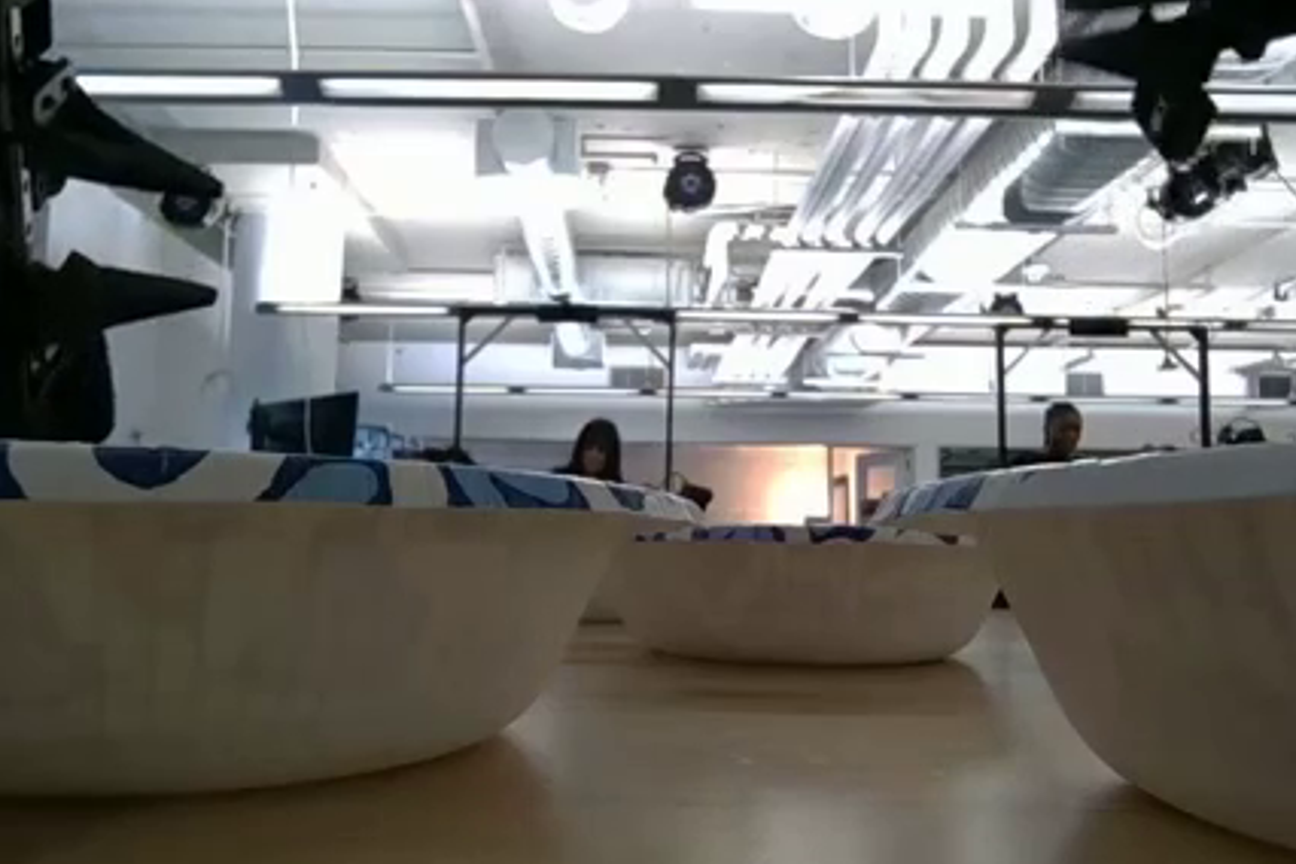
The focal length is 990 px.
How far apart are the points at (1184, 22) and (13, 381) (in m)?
0.631
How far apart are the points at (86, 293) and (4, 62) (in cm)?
10.6
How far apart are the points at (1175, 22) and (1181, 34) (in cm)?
1.4
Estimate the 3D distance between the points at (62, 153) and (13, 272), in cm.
7.9
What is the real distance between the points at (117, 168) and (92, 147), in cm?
1.1
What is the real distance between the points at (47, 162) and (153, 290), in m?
0.074
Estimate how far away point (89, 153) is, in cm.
39.3
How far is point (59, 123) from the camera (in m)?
0.404
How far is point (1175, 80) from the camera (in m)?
0.536
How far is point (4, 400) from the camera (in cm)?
44.6
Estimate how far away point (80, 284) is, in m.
0.444
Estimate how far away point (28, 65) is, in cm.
39.1
